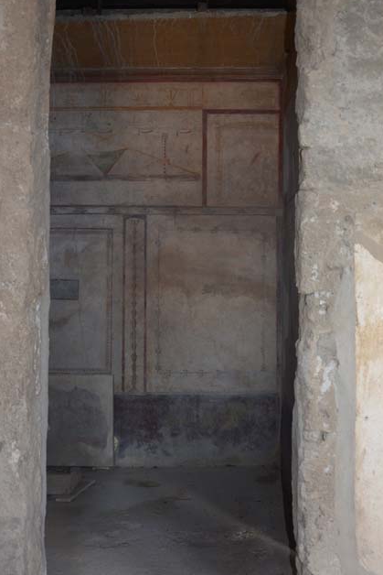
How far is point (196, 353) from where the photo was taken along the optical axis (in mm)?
5053

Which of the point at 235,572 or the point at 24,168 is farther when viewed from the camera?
the point at 235,572

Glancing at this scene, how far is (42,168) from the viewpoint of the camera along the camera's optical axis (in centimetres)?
242

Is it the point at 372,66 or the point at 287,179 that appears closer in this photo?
the point at 372,66

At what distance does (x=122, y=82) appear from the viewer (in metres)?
5.01

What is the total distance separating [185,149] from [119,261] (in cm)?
88

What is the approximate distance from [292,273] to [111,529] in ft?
5.89

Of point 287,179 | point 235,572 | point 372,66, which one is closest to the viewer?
point 372,66

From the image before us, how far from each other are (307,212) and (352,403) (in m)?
0.60

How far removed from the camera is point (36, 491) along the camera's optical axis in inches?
95.5

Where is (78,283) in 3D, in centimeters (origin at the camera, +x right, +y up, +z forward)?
(-77, 3, 506)

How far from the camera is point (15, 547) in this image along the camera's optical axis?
235 cm

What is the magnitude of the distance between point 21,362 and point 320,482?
3.25ft

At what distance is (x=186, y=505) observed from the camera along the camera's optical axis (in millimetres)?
4173

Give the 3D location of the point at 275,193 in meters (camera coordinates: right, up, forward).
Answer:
(0.57, 0.64, 5.02)

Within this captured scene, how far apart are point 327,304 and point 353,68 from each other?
74cm

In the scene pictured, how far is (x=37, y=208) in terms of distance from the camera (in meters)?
2.36

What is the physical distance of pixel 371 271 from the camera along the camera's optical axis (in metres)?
2.25

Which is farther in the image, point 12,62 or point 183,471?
point 183,471

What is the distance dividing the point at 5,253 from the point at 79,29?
297 centimetres

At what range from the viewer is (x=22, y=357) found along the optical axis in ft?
7.64

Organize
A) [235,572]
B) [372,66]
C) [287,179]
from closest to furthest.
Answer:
[372,66] < [235,572] < [287,179]

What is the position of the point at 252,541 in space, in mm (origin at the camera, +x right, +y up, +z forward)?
(289, -1188, 3563)
